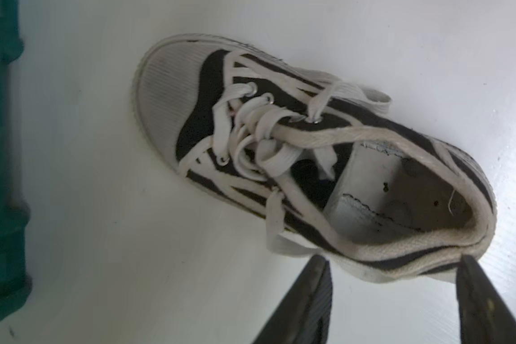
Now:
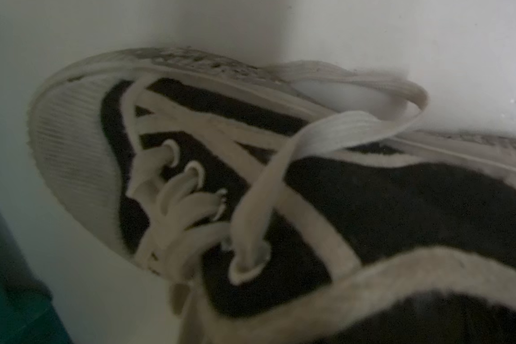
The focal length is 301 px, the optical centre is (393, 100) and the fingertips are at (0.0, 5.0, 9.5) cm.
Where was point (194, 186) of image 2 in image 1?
[267, 103]
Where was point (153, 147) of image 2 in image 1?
[241, 83]
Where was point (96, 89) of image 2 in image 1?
[206, 49]
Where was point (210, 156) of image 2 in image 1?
[280, 91]
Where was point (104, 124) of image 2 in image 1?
[203, 69]
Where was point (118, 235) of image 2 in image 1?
[174, 144]
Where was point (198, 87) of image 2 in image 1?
[266, 66]
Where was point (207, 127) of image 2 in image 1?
[280, 79]
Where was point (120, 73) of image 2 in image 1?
[221, 45]
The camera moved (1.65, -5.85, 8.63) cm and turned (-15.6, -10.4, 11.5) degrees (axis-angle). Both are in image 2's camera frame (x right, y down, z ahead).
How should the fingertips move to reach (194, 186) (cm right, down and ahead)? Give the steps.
Match in image 1: (267, 103)
Lens distortion: small
Corrected for the turn = (267, 103) rotated by (15.6, 10.4, -11.5) degrees = (320, 41)
Parallax in y = 41 - 186 = -145 px
Pixels from centre = 41 - 100 = -59 px
Depth = (focal length × move down - pixels from centre × move ahead) / parallax = (301 × (-5.85) - (-59) × 8.63) / (-145) = (-1760.85 - (-509.17)) / (-145) = -1251.68 / (-145) = 8.6 cm
Right of the camera ≈ -5.7 cm
Down from the camera ≈ 2.3 cm
From the fingertips = (right, down, depth) - fingertips = (-5.7, 2.3, 8.6) - (0.0, 5.0, 9.5) = (-5.7, -2.7, -0.9) cm
Between the fingers? no
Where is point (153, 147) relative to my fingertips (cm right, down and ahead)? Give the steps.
Match in image 1: (241, 83)
Lens distortion: small
Corrected for the turn = (241, 83) rotated by (15.6, 10.4, -11.5) degrees = (292, 27)
Parallax in x = 292 - 153 = 139 px
Pixels from centre = 292 - 393 = -101 px
Depth = (focal length × move right - pixels from centre × move ahead) / parallax = (301 × 1.65 - (-101) × 8.63) / 139 = (496.65 - (-871.63)) / 139 = 1368.28 / 139 = 9.8 cm
Right of the camera = (x - centre x) × depth / focal length = (153 - 393) × 9.8 / 301 = -7.8 cm
Down from the camera = (y - centre y) × depth / focal length = (147 - 100) × 9.8 / 301 = 1.5 cm
From the fingertips = (right, down, depth) - fingertips = (-7.8, 1.5, 9.8) - (0.0, 5.0, 9.5) = (-7.8, -3.5, 0.3) cm
Between the fingers? no
